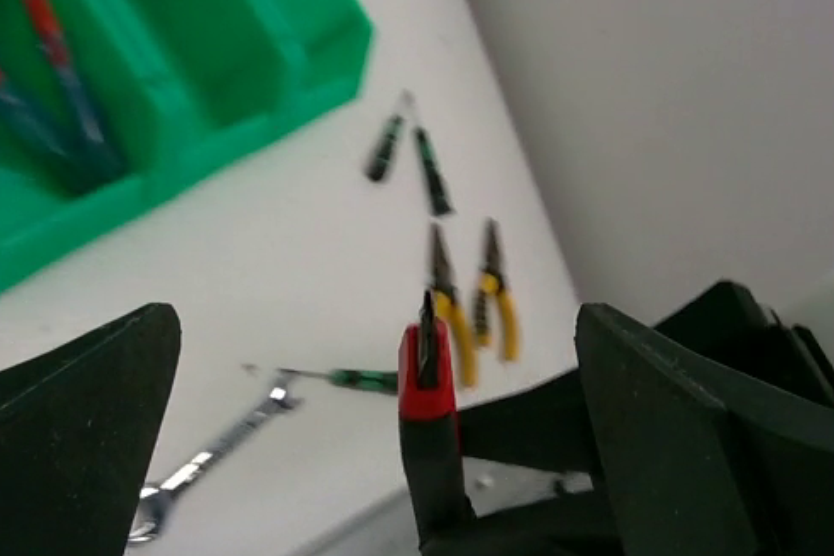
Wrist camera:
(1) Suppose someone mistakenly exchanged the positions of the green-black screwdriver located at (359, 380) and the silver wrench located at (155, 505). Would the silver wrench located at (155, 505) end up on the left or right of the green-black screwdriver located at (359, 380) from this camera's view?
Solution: right
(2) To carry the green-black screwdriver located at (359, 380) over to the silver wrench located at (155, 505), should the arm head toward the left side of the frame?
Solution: yes
